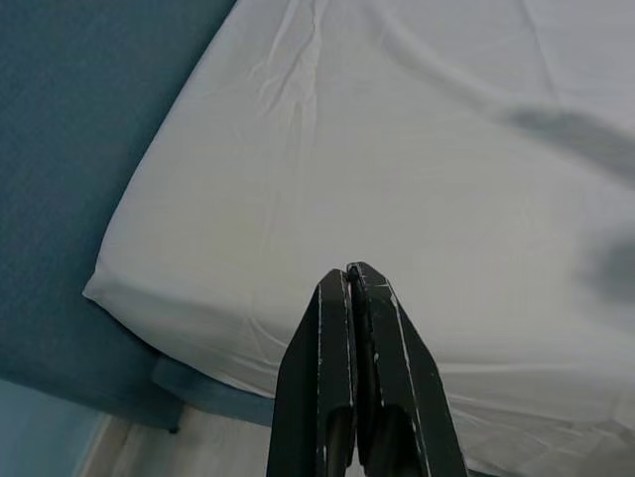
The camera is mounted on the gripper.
farther from camera: the surface at (x=342, y=124) or the surface at (x=66, y=75)?
Answer: The surface at (x=342, y=124).
Pick the nearer of the surface at (x=288, y=176) and the surface at (x=489, y=297).
Answer: The surface at (x=489, y=297).
Would the surface at (x=575, y=368) be more than 200 mm from the camera in this shot? (yes/no)
Answer: Yes.
Find the real distance, not the image one, between the surface at (x=342, y=124) and the surface at (x=539, y=20).
Answer: 271 mm.
Which has the lower depth value, the surface at (x=534, y=183) or the surface at (x=539, y=20)?
Answer: The surface at (x=534, y=183).
